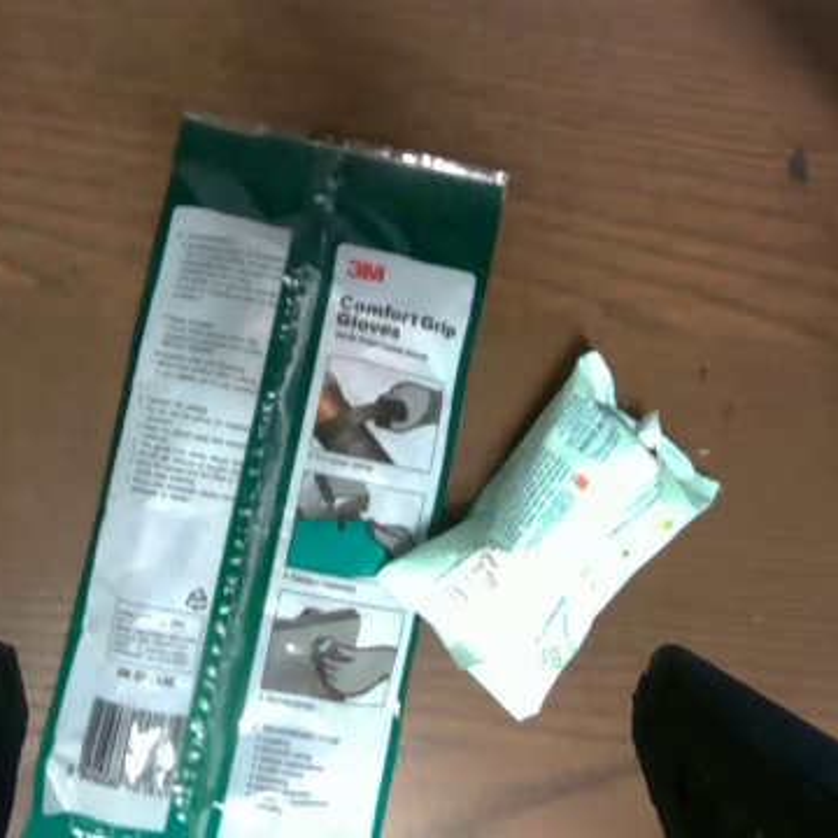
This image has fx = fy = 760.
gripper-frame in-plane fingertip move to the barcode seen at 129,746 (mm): left 72, down 158
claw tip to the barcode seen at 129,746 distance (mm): 214
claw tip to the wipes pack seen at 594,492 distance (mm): 217
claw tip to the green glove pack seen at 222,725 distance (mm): 207
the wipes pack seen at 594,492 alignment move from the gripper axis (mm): right 102, down 78
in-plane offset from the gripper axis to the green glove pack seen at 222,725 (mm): left 38, down 154
